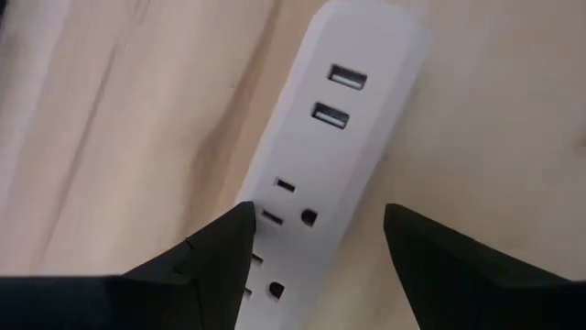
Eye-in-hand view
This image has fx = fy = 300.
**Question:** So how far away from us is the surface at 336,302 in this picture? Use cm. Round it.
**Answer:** 11 centimetres.

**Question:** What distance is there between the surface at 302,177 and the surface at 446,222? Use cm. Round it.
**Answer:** 5 centimetres.

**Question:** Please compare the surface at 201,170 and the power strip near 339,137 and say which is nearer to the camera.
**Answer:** The power strip near 339,137.

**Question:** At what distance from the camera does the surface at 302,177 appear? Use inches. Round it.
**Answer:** 4 inches.

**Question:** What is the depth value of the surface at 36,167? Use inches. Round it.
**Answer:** 6 inches.

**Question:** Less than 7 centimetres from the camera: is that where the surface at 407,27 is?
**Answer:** No.

